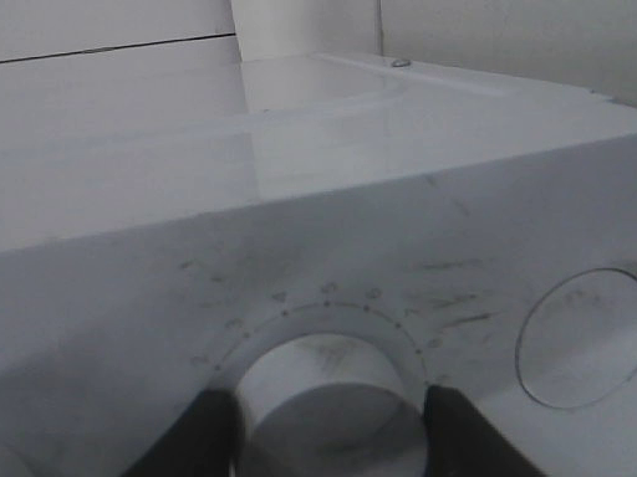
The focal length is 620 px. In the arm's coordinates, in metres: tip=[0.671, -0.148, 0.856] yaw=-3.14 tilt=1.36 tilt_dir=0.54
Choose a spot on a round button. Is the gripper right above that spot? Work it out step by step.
Round button: pixel (587, 334)
Spot straight below the gripper: (325, 435)
Gap right in the image ≈ -0.011 m, after correcting for the viewing angle (in raw pixels, the point is right of the landing spot)
Gap up in the image ≈ -0.004 m
Image right, in the arm's axes = (cos(yaw), sin(yaw)) = (cos(-3.14), sin(-3.14)) = (-1.000, -0.002)
Image up, in the arm's axes = (-sin(yaw), cos(yaw)) = (0.002, -1.000)
Move = gap right × image right + gap up × image up = -0.011 × (-1.000, -0.002) + (-0.004) × (0.002, -1.000) = (0.011, 0.004) m
New position = tip + move = (0.671, -0.148) + (0.011, 0.004) = (0.682, -0.144) m
Distance to move = √(0.011² + 0.004²) = 0.012 m
Lined up (within 0.02 m)? 0.012 < 0.02, so yes
